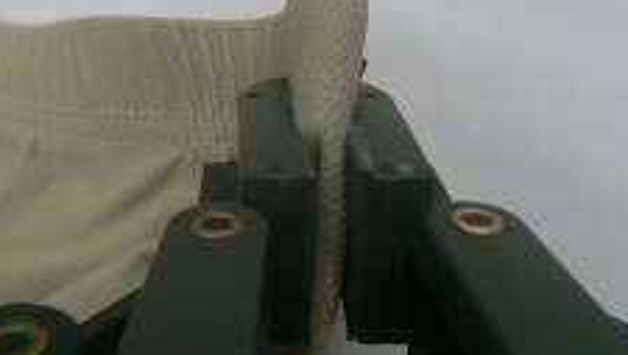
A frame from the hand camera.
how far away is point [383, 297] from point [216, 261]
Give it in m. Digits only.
0.027

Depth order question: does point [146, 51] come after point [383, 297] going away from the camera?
yes

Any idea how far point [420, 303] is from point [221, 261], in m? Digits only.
0.028

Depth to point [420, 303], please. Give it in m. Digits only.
0.081

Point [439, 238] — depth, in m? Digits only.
0.075

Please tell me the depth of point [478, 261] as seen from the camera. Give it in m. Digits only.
0.070

